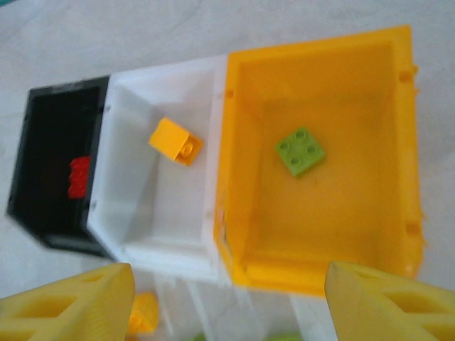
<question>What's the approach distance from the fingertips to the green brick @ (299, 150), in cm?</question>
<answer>15.1</answer>
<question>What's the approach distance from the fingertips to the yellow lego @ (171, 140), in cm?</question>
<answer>19.3</answer>
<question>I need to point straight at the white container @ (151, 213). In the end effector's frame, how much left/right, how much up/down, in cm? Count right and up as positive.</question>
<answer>[-8.2, -10.3]</answer>
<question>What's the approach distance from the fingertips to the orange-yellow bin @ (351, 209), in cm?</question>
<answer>12.5</answer>
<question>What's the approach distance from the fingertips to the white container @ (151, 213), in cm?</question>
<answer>18.4</answer>
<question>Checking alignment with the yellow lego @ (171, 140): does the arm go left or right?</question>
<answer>left</answer>
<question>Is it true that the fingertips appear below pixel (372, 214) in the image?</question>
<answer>yes</answer>
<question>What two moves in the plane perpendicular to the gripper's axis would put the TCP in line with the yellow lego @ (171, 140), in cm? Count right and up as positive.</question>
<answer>[-5.4, -2.2]</answer>
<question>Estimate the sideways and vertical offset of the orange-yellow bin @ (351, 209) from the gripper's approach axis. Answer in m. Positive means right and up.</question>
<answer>[+0.103, -0.058]</answer>
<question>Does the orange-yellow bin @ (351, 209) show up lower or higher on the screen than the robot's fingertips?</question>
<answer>higher</answer>
